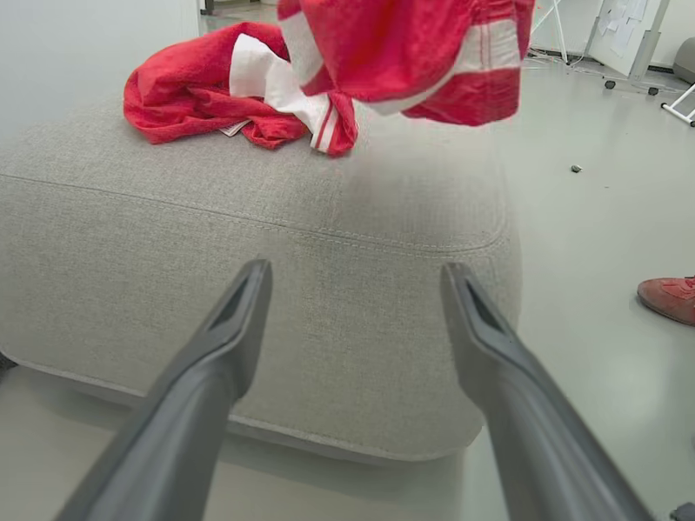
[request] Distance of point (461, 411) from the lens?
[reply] Approximately 37.3 cm.
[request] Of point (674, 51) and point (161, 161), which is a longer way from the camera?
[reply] Farther: point (674, 51)
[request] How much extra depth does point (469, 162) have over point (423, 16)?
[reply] Roughly 21.6 cm.
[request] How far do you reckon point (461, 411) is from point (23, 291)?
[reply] My estimate is 41.0 cm.
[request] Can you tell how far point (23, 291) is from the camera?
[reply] Around 38.2 cm.
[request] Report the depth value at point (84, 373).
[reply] 42.9 cm or so.
